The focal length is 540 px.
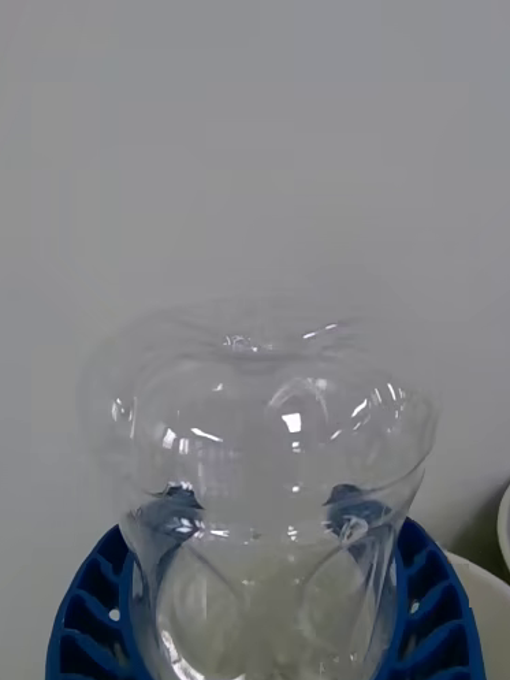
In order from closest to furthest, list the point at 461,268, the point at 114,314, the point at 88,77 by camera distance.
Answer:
the point at 88,77 < the point at 114,314 < the point at 461,268

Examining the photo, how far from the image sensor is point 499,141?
0.303 meters

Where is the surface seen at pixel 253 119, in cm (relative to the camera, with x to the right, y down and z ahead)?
(-0.1, -10.3, 25.3)

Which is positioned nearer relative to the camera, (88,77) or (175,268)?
(88,77)

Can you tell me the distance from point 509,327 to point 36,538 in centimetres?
32.2

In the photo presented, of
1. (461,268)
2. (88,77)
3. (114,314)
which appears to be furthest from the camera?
(461,268)

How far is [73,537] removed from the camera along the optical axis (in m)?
0.303

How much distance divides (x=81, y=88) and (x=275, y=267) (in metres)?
0.122

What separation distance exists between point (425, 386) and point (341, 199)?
14.3 cm

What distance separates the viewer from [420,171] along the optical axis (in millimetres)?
293

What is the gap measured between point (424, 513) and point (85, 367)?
0.280 meters

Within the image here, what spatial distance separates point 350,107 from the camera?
0.267 m

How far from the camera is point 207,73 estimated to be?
9.40 inches

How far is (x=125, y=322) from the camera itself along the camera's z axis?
268 millimetres

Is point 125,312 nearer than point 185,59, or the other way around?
point 185,59

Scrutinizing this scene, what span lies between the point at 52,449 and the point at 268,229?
0.159 m

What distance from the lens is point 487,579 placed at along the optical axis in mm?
329

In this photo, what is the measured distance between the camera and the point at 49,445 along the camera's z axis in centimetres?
27.9

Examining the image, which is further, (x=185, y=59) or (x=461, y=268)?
(x=461, y=268)

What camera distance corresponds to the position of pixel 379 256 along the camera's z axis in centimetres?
30.4

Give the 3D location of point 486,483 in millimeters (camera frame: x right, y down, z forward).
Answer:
(182, 113, 416)

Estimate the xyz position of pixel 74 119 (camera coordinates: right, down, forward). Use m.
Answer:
(-0.076, -0.093, 0.228)
